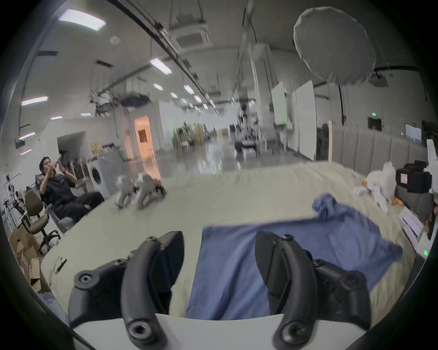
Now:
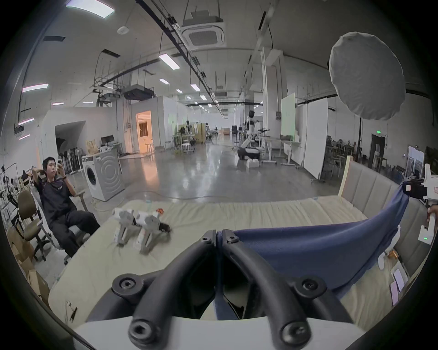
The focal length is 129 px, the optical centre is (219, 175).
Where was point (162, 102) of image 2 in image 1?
[158, 107]
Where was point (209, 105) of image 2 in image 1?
[205, 106]
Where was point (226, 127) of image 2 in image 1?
[224, 127]
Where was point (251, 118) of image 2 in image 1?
[244, 111]
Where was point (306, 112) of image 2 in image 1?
[296, 98]
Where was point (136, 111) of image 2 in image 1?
[133, 118]
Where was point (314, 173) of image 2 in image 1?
[310, 156]
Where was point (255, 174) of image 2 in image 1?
[252, 163]
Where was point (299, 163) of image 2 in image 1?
[295, 150]
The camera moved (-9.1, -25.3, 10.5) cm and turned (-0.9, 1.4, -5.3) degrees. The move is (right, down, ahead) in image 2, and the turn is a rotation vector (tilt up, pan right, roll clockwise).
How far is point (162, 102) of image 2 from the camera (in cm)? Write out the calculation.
Same point in image 1: (158, 107)
Lens distortion: too large to triangulate
Depth ≈ 550.6 cm
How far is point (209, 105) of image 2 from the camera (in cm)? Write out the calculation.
Same point in image 1: (205, 106)
Lens distortion: too large to triangulate
Depth ≈ 635.1 cm
